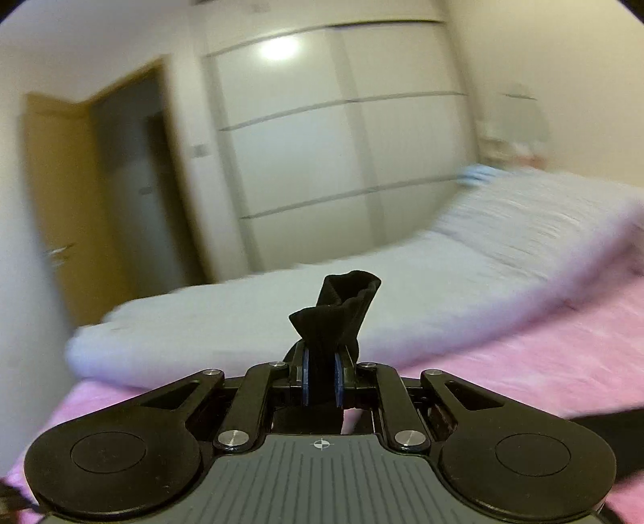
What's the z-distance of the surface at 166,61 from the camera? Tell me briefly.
Depth: 1.57 m.
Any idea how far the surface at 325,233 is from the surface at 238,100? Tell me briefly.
~1.12 m
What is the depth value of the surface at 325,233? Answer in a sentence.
Its depth is about 2.02 m.
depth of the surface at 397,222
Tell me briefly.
Estimated at 1.99 m.
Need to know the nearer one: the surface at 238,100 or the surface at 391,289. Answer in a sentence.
Pretty sure it's the surface at 391,289.
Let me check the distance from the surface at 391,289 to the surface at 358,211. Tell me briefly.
Looks like 1.47 m.
